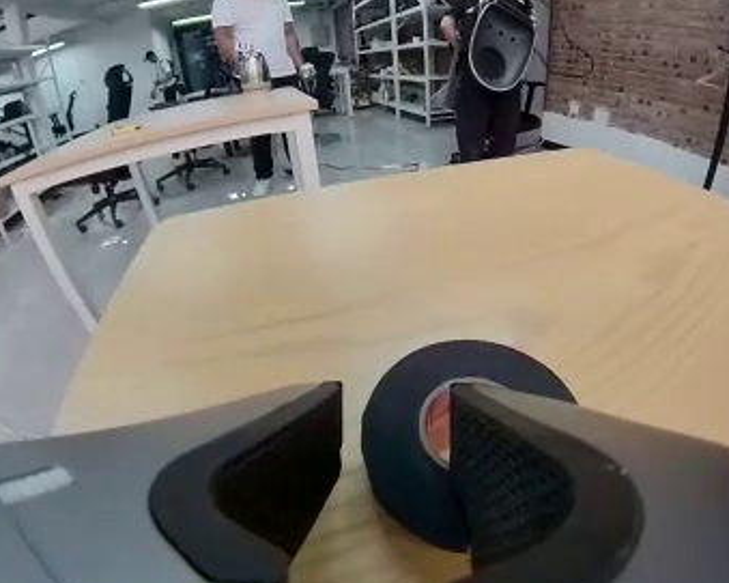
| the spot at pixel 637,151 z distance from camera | 183 centimetres |
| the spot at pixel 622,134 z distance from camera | 189 centimetres |
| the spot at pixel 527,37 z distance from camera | 110 centimetres |
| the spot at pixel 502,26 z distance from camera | 109 centimetres |
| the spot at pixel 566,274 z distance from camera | 19 centimetres |
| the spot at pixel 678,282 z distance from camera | 16 centimetres |
